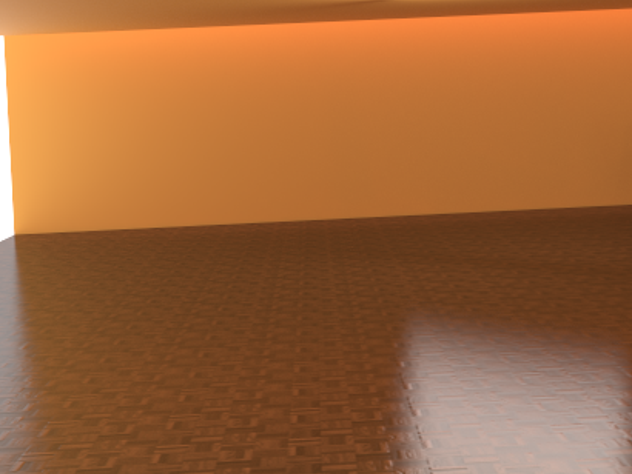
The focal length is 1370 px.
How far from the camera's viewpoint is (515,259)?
866 centimetres

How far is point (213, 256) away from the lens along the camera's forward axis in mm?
9661

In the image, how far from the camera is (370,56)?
1190cm

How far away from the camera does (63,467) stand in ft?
14.0

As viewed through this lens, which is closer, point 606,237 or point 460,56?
point 606,237

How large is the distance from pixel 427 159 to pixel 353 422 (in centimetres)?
755

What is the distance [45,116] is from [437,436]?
8.23 meters

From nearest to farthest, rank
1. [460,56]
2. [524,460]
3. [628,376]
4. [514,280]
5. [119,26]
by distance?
[524,460], [628,376], [514,280], [119,26], [460,56]

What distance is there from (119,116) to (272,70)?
1.39m

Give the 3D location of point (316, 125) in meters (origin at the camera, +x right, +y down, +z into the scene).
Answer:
(0.01, -0.98, 11.97)

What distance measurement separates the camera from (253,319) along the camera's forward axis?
6.84 m

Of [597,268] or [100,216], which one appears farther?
[100,216]

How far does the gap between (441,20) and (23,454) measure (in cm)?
814

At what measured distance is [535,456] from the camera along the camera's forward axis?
4.09m

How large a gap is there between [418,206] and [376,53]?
141 centimetres

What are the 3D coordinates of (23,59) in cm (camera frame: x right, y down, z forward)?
(-254, -155, 1190)

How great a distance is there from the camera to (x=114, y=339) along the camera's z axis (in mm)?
6474

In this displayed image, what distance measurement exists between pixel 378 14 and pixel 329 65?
128 cm

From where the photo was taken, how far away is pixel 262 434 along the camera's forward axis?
4521 millimetres

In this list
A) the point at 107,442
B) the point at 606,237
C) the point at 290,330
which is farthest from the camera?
the point at 606,237

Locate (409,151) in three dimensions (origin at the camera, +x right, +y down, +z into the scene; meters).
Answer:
(0.82, -0.75, 12.00)

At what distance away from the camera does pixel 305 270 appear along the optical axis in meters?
8.65
